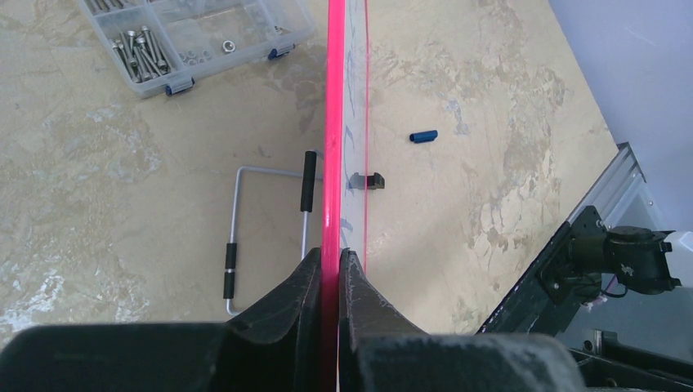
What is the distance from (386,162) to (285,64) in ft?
0.56

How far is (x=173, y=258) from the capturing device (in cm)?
33.8

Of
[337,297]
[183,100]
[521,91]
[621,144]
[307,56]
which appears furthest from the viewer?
[621,144]

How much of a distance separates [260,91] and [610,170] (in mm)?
684

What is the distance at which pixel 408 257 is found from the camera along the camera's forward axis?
45.8 cm

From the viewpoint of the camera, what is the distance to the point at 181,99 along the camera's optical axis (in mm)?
355

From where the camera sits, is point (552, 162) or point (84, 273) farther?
point (552, 162)

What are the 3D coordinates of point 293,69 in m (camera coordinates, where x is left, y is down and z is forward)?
(0.069, -0.152, 0.412)

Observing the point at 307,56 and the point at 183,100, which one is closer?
the point at 183,100

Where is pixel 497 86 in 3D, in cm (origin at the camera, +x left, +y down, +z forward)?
(-23.6, -18.2, 56.7)

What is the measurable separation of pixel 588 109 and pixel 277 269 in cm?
66.8

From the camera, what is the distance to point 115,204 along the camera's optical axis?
322mm

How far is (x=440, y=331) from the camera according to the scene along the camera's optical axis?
0.47 meters

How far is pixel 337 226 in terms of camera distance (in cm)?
11.9

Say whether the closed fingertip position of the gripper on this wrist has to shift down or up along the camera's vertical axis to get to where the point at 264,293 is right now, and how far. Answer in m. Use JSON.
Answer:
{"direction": "down", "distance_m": 0.076}

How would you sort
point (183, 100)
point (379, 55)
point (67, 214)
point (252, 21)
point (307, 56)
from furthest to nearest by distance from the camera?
1. point (379, 55)
2. point (307, 56)
3. point (252, 21)
4. point (183, 100)
5. point (67, 214)

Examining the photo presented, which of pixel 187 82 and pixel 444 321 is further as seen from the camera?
pixel 444 321

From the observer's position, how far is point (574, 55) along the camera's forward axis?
68.2cm

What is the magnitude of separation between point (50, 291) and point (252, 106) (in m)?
0.25

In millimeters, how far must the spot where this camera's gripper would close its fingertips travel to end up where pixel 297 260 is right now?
254

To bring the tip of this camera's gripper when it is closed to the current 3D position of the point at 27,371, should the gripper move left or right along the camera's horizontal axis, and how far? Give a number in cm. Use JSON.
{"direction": "left", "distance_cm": 2.0}

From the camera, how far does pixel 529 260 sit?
1.840 ft

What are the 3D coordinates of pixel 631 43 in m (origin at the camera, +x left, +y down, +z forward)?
(-0.495, -0.276, 0.615)

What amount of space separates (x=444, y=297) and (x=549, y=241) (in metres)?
0.24

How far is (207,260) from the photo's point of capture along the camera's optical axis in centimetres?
35.2

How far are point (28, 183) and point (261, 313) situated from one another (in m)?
0.34

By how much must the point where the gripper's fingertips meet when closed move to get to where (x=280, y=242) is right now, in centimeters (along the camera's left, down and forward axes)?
(7.0, 2.4, 23.8)
